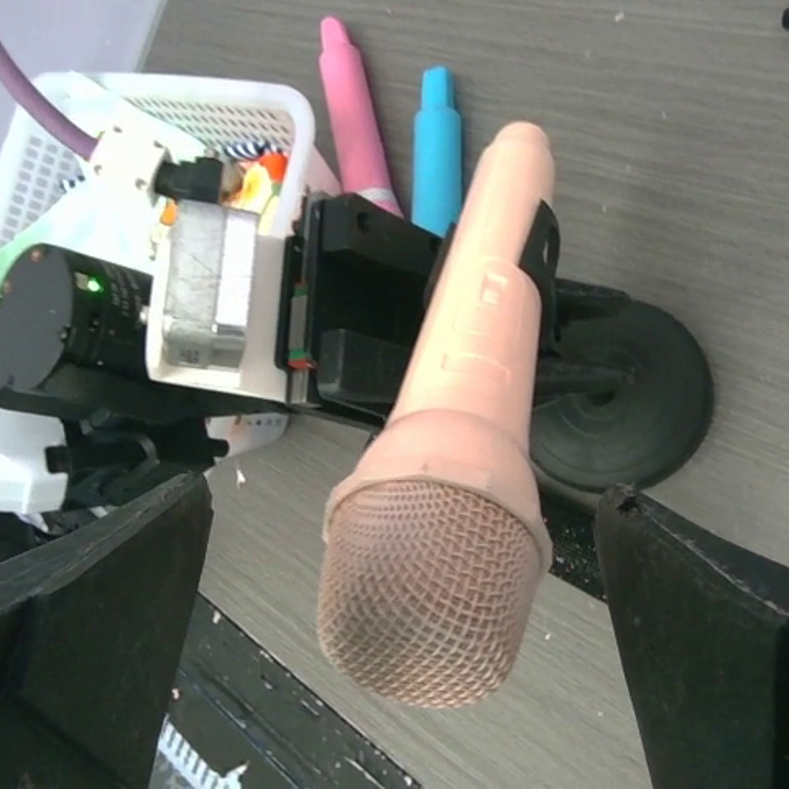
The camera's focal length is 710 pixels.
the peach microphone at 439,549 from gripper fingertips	22 mm.
